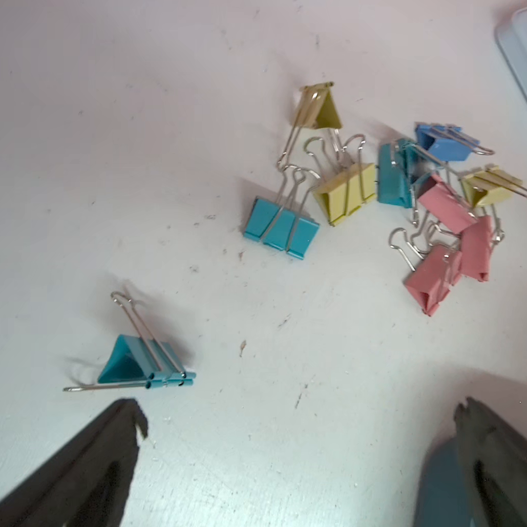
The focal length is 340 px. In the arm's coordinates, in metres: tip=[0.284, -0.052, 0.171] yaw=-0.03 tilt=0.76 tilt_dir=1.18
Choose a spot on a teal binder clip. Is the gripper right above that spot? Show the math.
Teal binder clip: pixel (277, 226)
Going straight down, the gripper lands at: (222, 355)
Offset right in the image ≈ 0.035 m
Offset up in the image ≈ 0.087 m
Image right, in the arm's axes = (cos(yaw), sin(yaw)) = (cos(-0.03), sin(-0.03)) = (1.000, -0.030)
Image up, in the arm's axes = (-sin(yaw), cos(yaw)) = (0.030, 1.000)
Move = offset right × image right + offset up × image up = 0.035 × (1.000, -0.030) + 0.087 × (0.030, 1.000) = (0.038, 0.086) m
Goal = tip + move = (0.284, -0.052) + (0.038, 0.086) = (0.322, 0.034) m
Length of the move = √(0.038² + 0.086²) = 0.094 m
Lined up (within 0.02 m)? 0.094 ≥ 0.02, so no
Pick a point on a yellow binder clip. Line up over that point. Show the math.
Yellow binder clip: pixel (342, 194)
Going straight down, the gripper lands at: (222, 355)
Offset right in the image ≈ 0.089 m
Offset up in the image ≈ 0.115 m
Image right, in the arm's axes = (cos(yaw), sin(yaw)) = (cos(-0.03), sin(-0.03)) = (1.000, -0.030)
Image up, in the arm's axes = (-sin(yaw), cos(yaw)) = (0.030, 1.000)
Move = offset right × image right + offset up × image up = 0.089 × (1.000, -0.030) + 0.115 × (0.030, 1.000) = (0.092, 0.112) m
Goal = tip + move = (0.284, -0.052) + (0.092, 0.112) = (0.376, 0.060) m
Length of the move = √(0.092² + 0.112²) = 0.145 m
Already lined up (within 0.02 m)? 0.145 ≥ 0.02, so no
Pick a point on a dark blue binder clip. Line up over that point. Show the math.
Dark blue binder clip: pixel (441, 139)
Going straight down, the gripper lands at: (222, 355)
Offset right in the image ≈ 0.190 m
Offset up in the image ≈ 0.174 m
Image right, in the arm's axes = (cos(yaw), sin(yaw)) = (cos(-0.03), sin(-0.03)) = (1.000, -0.030)
Image up, in the arm's axes = (-sin(yaw), cos(yaw)) = (0.030, 1.000)
Move = offset right × image right + offset up × image up = 0.190 × (1.000, -0.030) + 0.174 × (0.030, 1.000) = (0.195, 0.168) m
Goal = tip + move = (0.284, -0.052) + (0.195, 0.168) = (0.479, 0.116) m
Length of the move = √(0.195² + 0.168²) = 0.257 m
Already lined up (within 0.02 m)? 0.257 ≥ 0.02, so no
